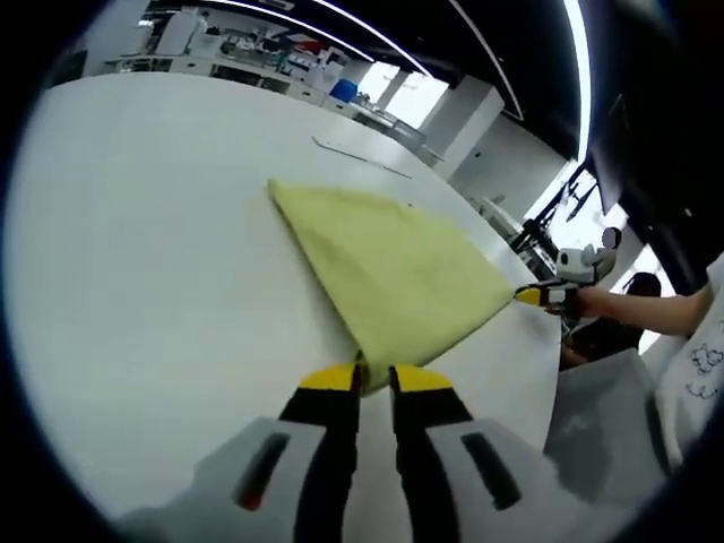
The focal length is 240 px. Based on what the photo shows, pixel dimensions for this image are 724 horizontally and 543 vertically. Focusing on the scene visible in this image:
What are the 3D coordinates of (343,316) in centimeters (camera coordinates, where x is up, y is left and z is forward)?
(-3.2, 1.9, 15.2)

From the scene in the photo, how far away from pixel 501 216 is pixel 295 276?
2.358m

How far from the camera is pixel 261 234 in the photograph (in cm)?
16.9

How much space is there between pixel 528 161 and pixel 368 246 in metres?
5.263

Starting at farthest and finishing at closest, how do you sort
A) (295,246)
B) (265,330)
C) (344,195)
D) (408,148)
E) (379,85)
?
(379,85), (408,148), (344,195), (295,246), (265,330)

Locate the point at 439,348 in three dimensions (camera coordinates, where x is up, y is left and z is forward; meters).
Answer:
(-0.066, -0.055, 0.181)

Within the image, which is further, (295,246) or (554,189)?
(554,189)

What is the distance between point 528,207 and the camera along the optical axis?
393.1 cm

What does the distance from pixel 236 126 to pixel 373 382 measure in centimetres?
40.4

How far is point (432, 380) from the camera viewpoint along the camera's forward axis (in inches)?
3.77

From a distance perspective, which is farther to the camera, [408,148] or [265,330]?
[408,148]

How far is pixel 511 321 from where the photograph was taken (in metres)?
0.314

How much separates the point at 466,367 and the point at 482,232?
21.29 inches

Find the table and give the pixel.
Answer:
(136, 283)

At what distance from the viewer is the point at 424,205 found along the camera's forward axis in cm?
46.8

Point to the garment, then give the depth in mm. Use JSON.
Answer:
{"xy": [390, 272], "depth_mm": 216}

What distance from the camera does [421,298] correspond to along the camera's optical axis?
21.4cm

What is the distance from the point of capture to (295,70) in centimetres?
424.2

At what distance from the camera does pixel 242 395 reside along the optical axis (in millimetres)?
87
